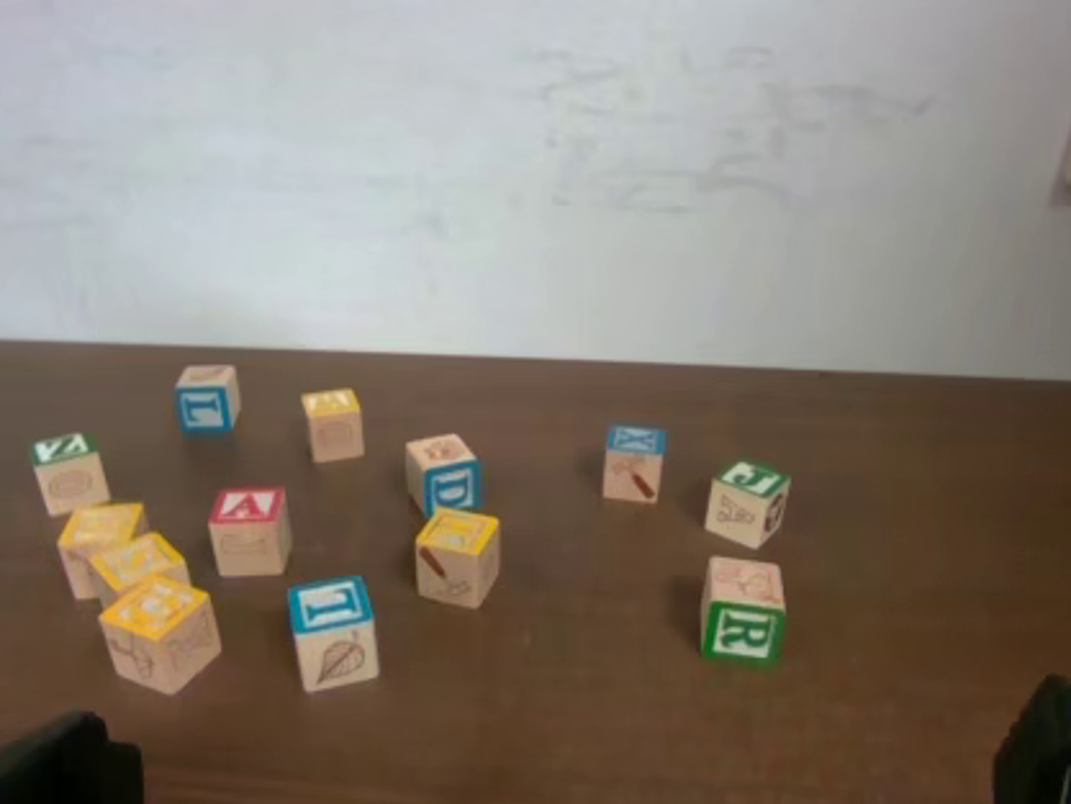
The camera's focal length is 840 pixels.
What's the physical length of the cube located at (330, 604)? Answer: Somewhere around 4.2 centimeters.
